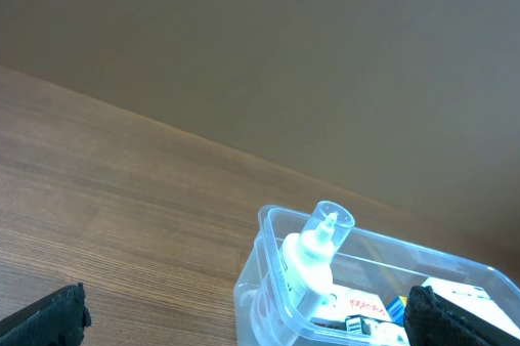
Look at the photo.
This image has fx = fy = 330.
[request] Under 6 cm from my fingertips to the bottle at x=313, y=260? Write 1 for yes and 0 for no.
[reply] 0
